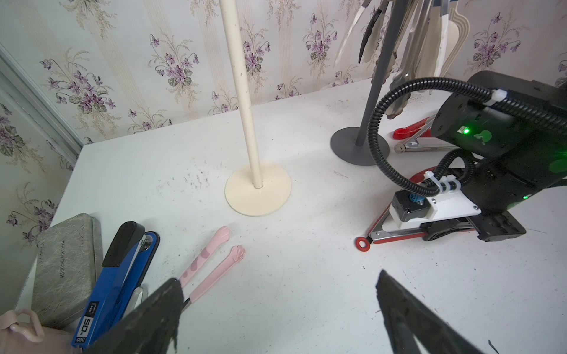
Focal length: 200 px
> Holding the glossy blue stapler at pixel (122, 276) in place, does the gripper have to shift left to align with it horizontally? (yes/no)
Yes
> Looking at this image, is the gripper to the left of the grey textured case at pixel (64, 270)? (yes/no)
No
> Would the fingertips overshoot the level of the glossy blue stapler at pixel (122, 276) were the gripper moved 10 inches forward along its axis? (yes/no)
Yes
